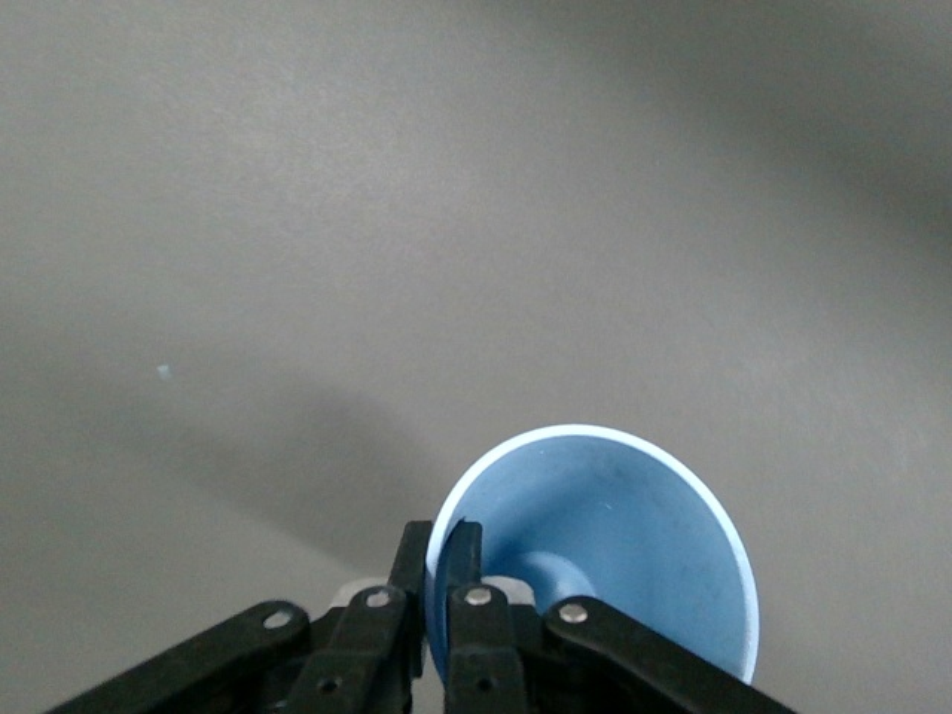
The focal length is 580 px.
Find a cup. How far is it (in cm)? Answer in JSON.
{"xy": [609, 565], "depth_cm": 20.1}
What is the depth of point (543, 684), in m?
0.110
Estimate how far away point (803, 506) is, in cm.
32.3
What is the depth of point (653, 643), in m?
0.102
